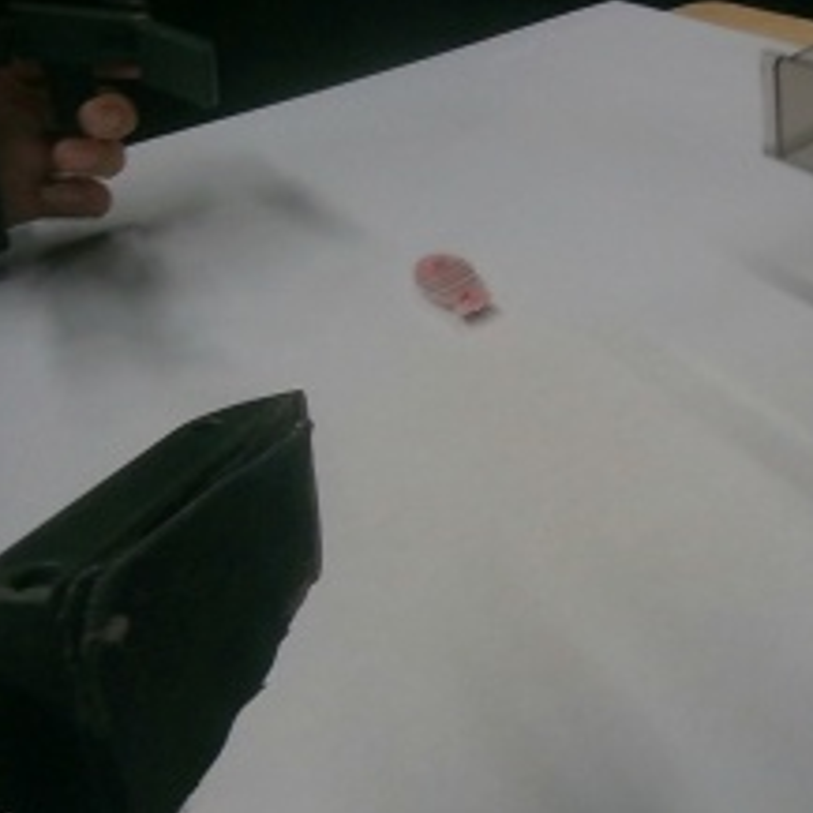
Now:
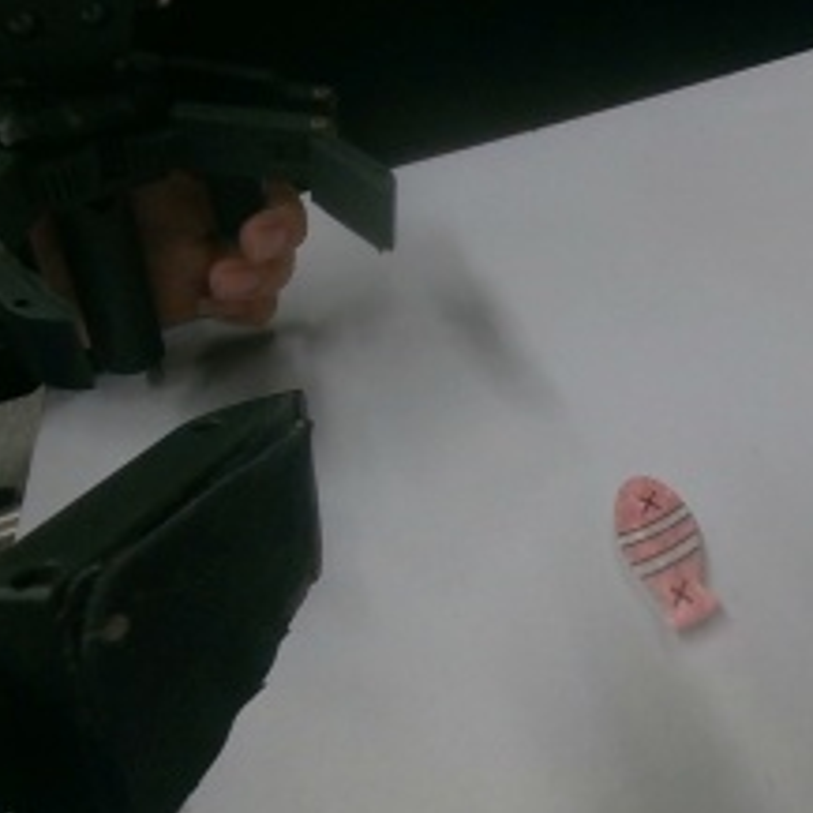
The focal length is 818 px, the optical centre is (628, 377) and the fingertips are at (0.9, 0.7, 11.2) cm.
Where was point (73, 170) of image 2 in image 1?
out of view
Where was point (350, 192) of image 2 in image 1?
[176, 62]
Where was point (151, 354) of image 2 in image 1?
out of view
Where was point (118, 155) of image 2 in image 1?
out of view
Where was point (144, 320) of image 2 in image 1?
out of view
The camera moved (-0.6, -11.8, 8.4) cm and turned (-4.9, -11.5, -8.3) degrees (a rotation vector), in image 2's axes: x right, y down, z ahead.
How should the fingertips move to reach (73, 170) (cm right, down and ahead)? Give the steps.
Match in image 1: out of view, so can't triangulate
Depth by eye ≈ 23.5 cm
Right of the camera ≈ -16.1 cm
Down from the camera ≈ -6.0 cm
Offset = (right, down, depth) - fingertips = (-16.1, -6.0, 23.5) - (0.9, 0.7, 11.2) = (-17.0, -6.7, 12.3) cm
Is that point where the fingertips would close? no
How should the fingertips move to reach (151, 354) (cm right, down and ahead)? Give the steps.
Match in image 1: out of view, so can't triangulate
Depth by eye ≈ 30.4 cm
Right of the camera ≈ -17.9 cm
Down from the camera ≈ -0.9 cm
Offset = (right, down, depth) - fingertips = (-17.9, -0.9, 30.4) - (0.9, 0.7, 11.2) = (-18.8, -1.6, 19.2) cm
Is that point where the fingertips would close? no
